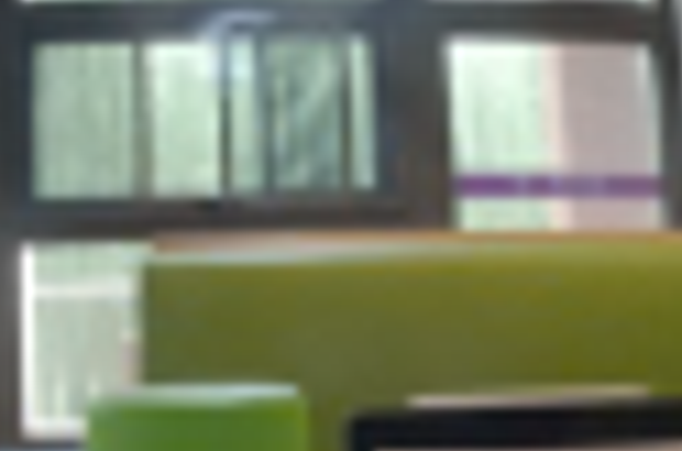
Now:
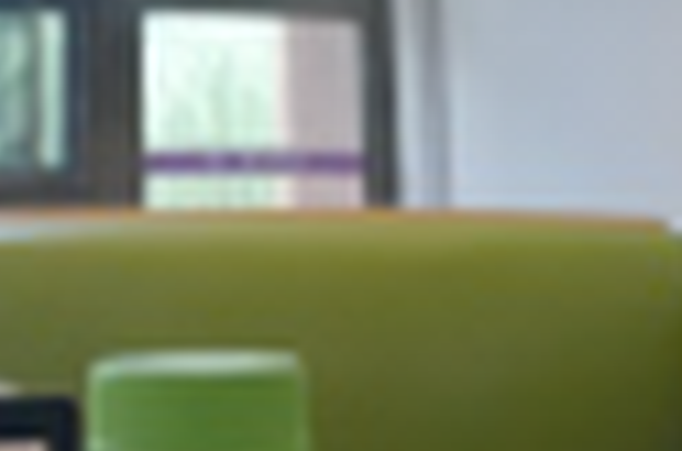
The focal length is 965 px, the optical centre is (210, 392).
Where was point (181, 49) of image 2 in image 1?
[480, 72]
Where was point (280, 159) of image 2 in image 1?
[575, 182]
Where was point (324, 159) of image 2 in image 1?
[620, 182]
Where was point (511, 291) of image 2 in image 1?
out of view
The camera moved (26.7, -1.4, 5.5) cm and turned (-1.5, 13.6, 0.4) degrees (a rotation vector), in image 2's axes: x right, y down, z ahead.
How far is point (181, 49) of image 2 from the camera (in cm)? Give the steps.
Match in image 1: (480, 72)
Lens distortion: too large to triangulate
Estimated depth ≈ 303.9 cm
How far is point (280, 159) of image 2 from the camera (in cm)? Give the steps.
Match in image 1: (575, 182)
Lens distortion: too large to triangulate
Estimated depth ≈ 316.8 cm
